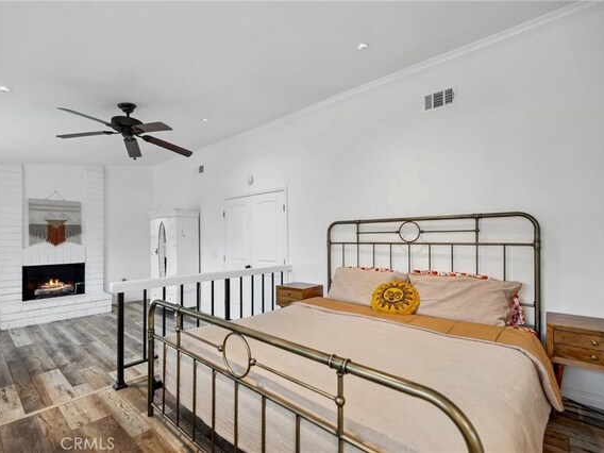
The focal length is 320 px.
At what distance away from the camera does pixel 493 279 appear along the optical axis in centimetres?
253

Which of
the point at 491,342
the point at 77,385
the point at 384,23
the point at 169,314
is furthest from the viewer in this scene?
the point at 169,314

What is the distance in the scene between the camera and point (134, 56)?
8.34 feet

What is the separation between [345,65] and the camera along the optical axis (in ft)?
9.41

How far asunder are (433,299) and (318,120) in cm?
239

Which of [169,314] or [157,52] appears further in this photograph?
[169,314]

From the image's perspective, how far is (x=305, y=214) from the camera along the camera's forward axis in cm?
391

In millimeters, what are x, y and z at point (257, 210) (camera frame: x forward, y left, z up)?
(4533, 631, 236)

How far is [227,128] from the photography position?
446 centimetres

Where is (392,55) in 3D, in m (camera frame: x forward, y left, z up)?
(2.74, -0.79, 1.48)

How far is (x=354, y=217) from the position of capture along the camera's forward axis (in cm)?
344

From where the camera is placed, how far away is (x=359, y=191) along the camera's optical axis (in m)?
3.40

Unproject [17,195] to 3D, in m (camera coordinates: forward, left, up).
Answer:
(5.30, 4.78, 0.53)

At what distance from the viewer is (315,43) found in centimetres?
249

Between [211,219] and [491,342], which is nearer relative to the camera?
[491,342]

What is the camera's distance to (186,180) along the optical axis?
5981 millimetres

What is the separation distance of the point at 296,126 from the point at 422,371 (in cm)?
325

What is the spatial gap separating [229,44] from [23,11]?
4.14 ft

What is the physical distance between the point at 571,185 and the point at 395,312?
1.57 metres

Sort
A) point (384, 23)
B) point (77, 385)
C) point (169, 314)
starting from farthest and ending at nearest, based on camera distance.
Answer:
point (169, 314) > point (77, 385) > point (384, 23)

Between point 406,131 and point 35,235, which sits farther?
point 35,235

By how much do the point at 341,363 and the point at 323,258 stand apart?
2.65 meters

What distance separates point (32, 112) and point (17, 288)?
3.44 metres
